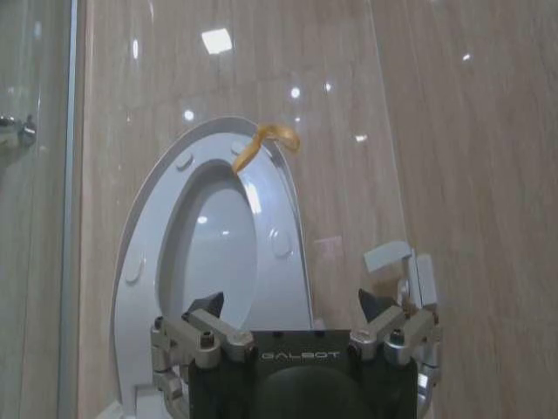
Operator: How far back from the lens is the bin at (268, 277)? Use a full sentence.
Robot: I'd need a view that shows the bin, and this one doesn't.
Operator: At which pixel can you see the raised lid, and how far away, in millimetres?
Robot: (218, 252), 609 millimetres
